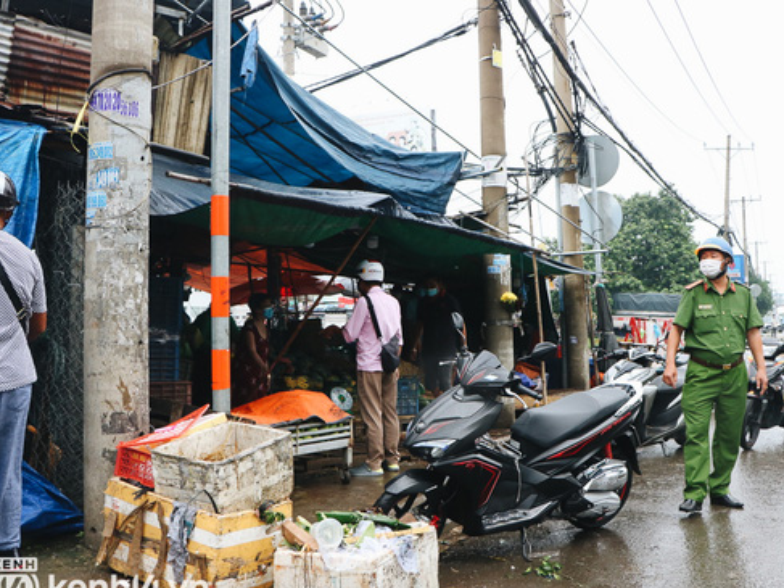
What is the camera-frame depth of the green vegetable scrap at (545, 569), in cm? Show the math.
Edge pixels: (525, 568), (561, 577)
Physical size across the line of sight ≈ 20.7 cm
Size in pixels = √((561 - 525)² + (577 - 568)²) = 37 px
Focal length ≈ 690 px
Depth = focal length · physical size / size in pixels = 690 · 20.7 / 37 = 386.0 cm
